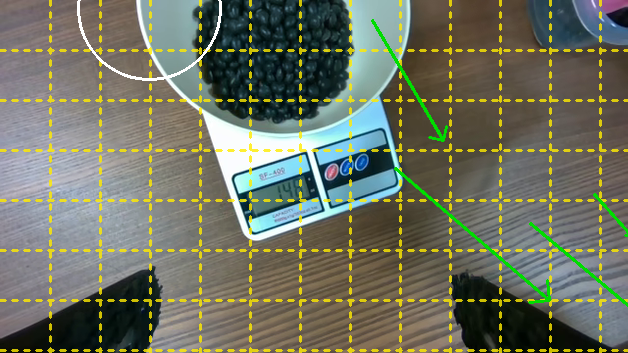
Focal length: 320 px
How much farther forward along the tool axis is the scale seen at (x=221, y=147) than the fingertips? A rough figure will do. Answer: Approx. 18 cm.
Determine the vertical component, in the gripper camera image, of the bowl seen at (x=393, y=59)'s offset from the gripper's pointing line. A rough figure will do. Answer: 5 cm up relative to the gripper axis.
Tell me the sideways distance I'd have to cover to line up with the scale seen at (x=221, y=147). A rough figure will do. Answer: Estimate: 8 cm left.
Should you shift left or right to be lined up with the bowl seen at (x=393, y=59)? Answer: Right, judging by the image.
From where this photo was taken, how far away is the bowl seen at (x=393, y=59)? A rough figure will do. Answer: Roughly 21 cm from the viewpoint.
